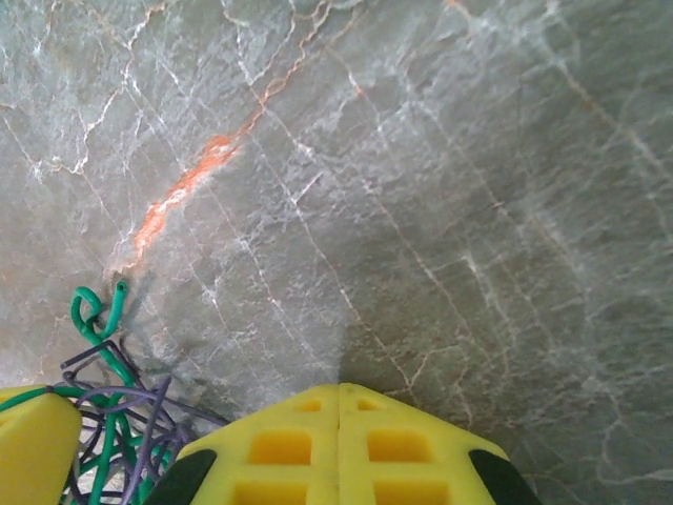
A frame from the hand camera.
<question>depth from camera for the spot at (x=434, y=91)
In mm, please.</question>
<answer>About 62 mm</answer>
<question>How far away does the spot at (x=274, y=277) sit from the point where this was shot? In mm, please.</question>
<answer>About 92 mm</answer>
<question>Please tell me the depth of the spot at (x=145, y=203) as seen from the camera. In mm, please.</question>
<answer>About 108 mm</answer>
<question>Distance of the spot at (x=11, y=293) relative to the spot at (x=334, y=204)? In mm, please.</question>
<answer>About 176 mm</answer>
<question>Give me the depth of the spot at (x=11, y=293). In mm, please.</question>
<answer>About 177 mm</answer>
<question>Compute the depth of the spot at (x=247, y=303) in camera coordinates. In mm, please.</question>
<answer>About 100 mm</answer>
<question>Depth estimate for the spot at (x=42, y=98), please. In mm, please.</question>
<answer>About 117 mm</answer>
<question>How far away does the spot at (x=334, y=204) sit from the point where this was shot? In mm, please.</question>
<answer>About 78 mm</answer>
